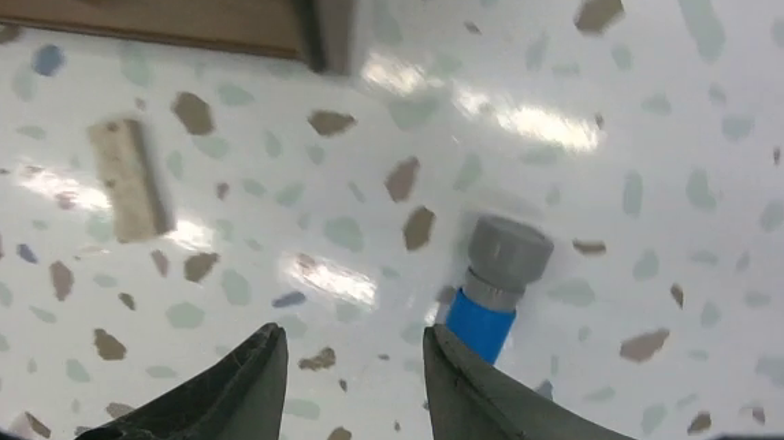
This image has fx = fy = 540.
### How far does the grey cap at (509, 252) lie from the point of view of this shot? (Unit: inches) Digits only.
8.8

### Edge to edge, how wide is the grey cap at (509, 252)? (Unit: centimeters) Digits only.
3.3

